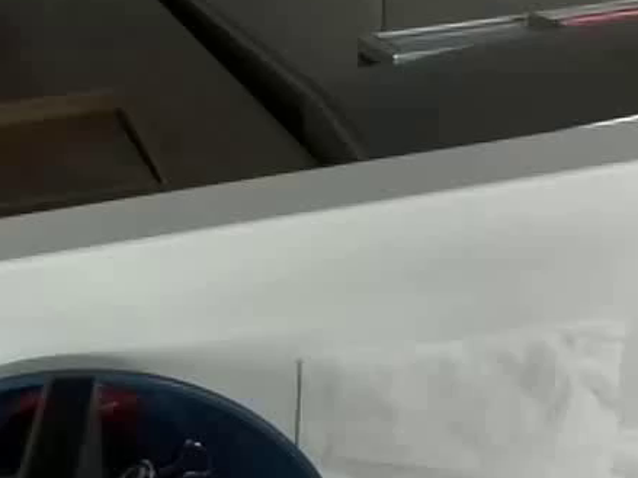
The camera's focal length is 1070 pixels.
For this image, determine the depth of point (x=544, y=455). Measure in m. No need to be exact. roughly 0.41 meters
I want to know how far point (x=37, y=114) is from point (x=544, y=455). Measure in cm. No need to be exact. roughly 30 centimeters
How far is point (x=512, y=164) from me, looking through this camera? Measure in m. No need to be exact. roughly 0.37 meters
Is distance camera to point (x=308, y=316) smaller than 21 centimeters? no
